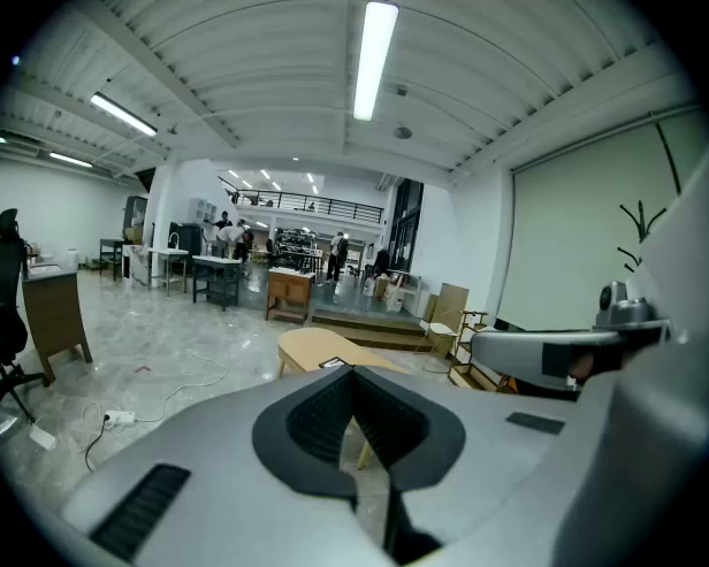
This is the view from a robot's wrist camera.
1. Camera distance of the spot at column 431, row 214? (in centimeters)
338.7 centimeters
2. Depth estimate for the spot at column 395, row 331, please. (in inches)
102.4 inches
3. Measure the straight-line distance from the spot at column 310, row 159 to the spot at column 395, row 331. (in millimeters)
3113 millimeters
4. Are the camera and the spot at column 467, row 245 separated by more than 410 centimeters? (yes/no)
no
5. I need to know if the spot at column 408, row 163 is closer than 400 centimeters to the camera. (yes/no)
yes
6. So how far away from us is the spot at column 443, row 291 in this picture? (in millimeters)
2585 millimeters
